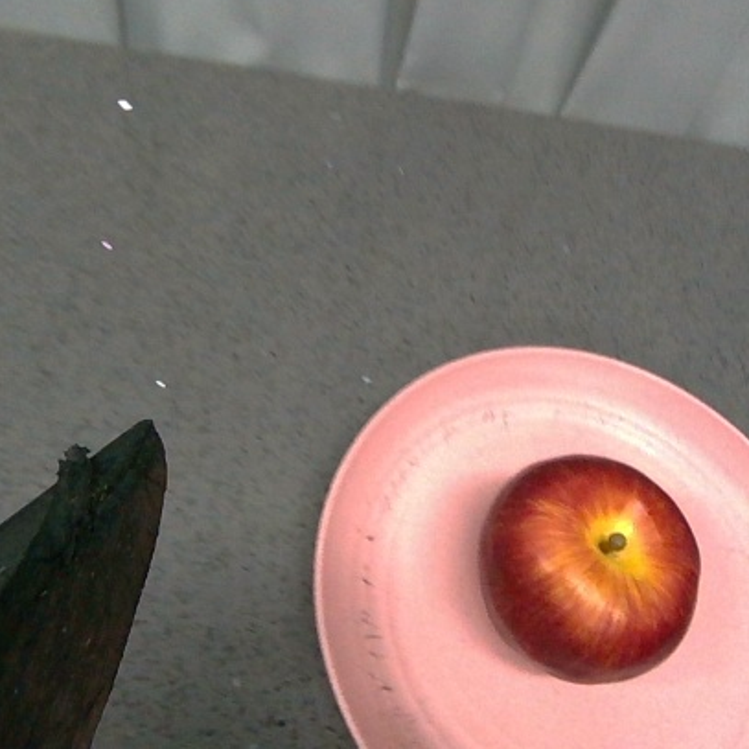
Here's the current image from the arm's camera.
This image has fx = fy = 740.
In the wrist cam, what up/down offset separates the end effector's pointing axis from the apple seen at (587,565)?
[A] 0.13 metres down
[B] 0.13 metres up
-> A
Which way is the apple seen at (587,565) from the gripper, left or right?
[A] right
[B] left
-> A
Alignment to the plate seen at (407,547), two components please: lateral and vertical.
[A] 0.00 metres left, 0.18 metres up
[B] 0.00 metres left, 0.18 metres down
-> B
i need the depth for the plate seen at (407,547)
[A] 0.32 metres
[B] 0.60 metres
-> A
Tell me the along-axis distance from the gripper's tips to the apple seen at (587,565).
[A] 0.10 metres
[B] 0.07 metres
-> A
